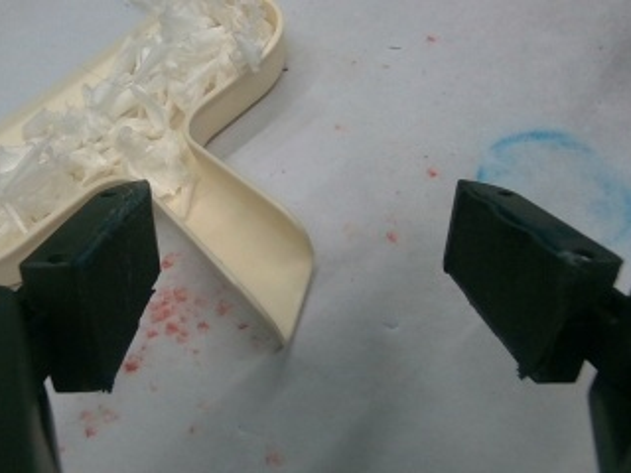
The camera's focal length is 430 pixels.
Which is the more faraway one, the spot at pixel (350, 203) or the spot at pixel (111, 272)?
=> the spot at pixel (350, 203)
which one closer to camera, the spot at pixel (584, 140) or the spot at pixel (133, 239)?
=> the spot at pixel (133, 239)
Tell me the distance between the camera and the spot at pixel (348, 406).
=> ~4.7 in
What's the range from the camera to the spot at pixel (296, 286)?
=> ~5.4 in
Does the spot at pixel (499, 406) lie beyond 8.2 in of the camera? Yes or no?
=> no
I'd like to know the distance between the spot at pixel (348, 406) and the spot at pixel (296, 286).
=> ~1.6 in
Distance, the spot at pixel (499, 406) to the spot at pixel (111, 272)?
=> ~4.0 in
